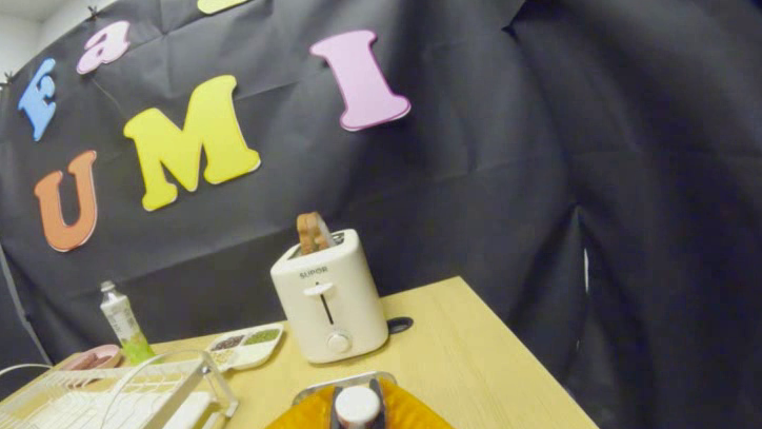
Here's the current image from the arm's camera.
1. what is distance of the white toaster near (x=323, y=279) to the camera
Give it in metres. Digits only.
0.416
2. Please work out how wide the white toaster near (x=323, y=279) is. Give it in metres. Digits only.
0.125
